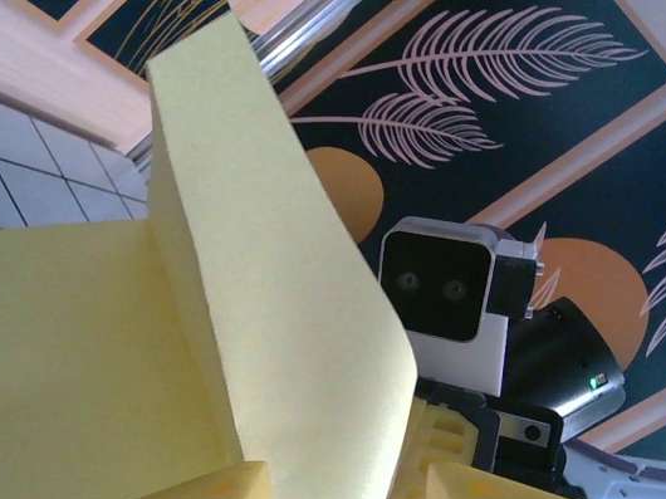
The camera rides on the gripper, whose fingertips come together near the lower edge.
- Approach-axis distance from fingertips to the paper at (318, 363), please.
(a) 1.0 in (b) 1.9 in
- (a)
